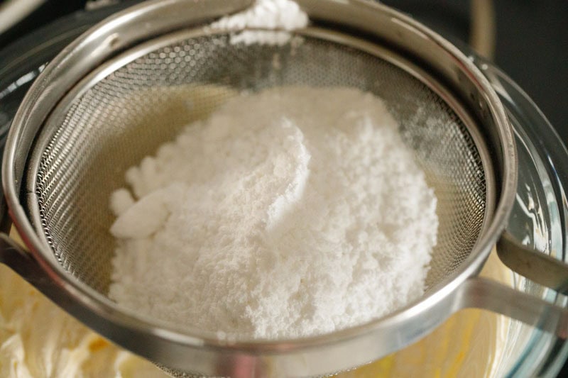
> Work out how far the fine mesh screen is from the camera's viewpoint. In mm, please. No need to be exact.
In camera coordinates, the fine mesh screen has a depth of 369 mm.
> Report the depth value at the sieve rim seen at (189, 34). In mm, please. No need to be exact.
The sieve rim seen at (189, 34) sits 351 mm from the camera.
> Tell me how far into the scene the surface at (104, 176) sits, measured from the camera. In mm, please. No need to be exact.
The surface at (104, 176) is at a depth of 350 mm.
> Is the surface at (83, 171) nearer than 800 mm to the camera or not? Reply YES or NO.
YES.
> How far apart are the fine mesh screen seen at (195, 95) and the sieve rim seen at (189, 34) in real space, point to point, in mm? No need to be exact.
Going straight from the fine mesh screen seen at (195, 95) to the sieve rim seen at (189, 34) covers 28 mm.
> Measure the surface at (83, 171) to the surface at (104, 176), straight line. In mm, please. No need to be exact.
In the real scene, the surface at (83, 171) and the surface at (104, 176) are separated by 11 mm, point to point.
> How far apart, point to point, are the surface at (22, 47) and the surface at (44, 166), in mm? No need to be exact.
The surface at (44, 166) lies at a distance from the surface at (22, 47) of about 61 mm.
